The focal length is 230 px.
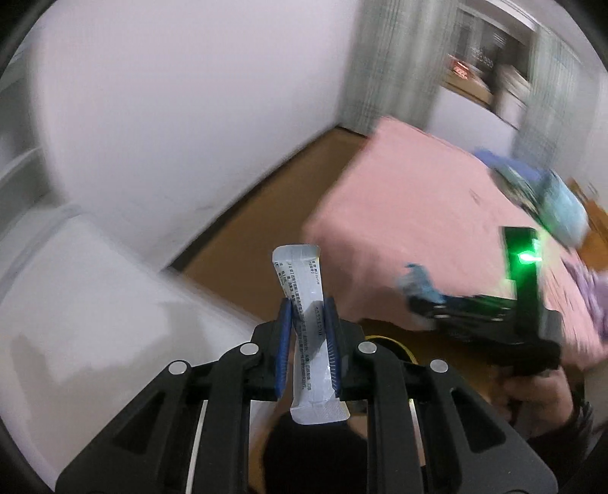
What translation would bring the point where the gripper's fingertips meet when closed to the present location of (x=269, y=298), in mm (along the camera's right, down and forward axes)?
(-143, 174, 798)

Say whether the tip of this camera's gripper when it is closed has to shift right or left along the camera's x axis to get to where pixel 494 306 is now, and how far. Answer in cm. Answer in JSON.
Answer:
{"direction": "right", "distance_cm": 14.7}

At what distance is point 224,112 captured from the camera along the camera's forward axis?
79.9cm

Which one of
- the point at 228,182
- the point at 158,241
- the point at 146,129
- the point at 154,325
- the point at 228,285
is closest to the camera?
the point at 154,325

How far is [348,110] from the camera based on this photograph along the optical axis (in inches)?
95.86

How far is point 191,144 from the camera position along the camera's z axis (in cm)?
72.7

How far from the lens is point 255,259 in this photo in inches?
41.68

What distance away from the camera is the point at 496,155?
193.7 centimetres

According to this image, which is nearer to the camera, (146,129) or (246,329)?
(246,329)

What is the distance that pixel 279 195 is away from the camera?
144.4 centimetres

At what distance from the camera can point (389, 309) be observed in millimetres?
633

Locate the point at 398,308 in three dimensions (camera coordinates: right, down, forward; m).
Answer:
(0.269, 0.178, 0.622)

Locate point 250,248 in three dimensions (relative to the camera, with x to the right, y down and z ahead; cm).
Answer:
(-26.1, 0.6, 110.1)

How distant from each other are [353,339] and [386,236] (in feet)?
1.99

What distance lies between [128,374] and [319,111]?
7.118 ft

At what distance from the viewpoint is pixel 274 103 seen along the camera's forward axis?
113.1cm

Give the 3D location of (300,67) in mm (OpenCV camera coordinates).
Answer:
(-33, -1134, 1158)

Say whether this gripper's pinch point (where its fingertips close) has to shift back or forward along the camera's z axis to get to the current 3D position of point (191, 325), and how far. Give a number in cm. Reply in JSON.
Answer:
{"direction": "forward", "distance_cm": 4.4}

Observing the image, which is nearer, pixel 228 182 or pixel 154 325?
pixel 154 325

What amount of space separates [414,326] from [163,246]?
37.44 inches

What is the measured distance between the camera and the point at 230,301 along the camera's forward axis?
0.89 m

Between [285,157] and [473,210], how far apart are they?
1.29m

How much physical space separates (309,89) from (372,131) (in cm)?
134.4

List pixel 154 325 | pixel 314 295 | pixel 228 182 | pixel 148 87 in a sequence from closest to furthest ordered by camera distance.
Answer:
pixel 314 295 → pixel 154 325 → pixel 148 87 → pixel 228 182

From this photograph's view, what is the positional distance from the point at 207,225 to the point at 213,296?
35.4cm

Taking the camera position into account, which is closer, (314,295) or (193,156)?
(314,295)

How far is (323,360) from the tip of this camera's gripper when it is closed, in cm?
3.2
